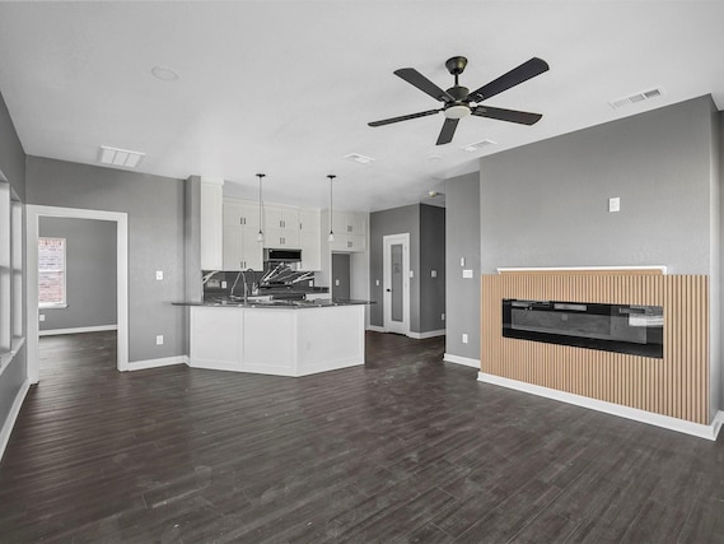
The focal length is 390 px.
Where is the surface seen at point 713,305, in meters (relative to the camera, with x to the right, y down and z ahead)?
(2.94, 0.28, 3.11)

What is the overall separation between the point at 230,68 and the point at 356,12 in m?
1.07

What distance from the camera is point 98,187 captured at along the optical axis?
5.28 metres

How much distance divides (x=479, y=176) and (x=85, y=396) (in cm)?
549

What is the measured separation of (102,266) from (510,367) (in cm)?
938

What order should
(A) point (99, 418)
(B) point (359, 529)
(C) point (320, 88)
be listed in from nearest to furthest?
1. (B) point (359, 529)
2. (C) point (320, 88)
3. (A) point (99, 418)

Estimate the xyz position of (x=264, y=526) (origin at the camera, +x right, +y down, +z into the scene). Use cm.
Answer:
(-51, 133, 204)

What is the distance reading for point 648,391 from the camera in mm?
3325

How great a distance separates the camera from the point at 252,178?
5.90m

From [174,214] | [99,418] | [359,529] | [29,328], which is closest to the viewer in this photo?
[359,529]

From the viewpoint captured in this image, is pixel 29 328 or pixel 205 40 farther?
pixel 29 328

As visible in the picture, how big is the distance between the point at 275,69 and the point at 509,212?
9.90 feet

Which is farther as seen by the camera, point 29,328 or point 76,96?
point 29,328

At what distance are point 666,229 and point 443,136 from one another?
7.10 ft

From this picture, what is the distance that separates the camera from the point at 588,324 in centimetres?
373

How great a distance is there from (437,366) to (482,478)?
3010 mm

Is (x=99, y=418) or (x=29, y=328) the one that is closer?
(x=99, y=418)

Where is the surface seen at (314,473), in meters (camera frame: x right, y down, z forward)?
(-0.31, 1.33, 2.56)

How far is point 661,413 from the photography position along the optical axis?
3.25 metres

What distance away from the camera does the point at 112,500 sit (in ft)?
7.65

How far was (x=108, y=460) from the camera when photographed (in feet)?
9.29

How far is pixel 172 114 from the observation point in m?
3.52

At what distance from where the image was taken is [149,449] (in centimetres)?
299
